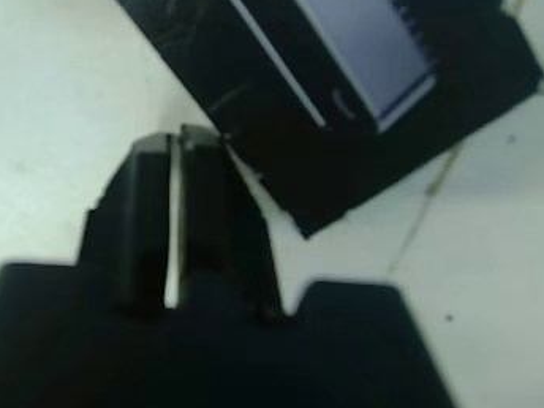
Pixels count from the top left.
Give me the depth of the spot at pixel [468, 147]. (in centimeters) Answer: Depth: 12.7 cm.
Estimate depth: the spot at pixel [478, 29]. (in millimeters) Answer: Its depth is about 103 mm.
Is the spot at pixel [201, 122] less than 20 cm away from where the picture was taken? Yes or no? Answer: yes
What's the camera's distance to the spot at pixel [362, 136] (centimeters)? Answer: Roughly 10.7 cm from the viewpoint.
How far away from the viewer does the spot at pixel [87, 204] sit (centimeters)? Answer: The camera is 11.3 cm from the spot at pixel [87, 204].
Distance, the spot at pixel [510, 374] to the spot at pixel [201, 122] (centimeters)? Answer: Estimated: 12.2 cm.
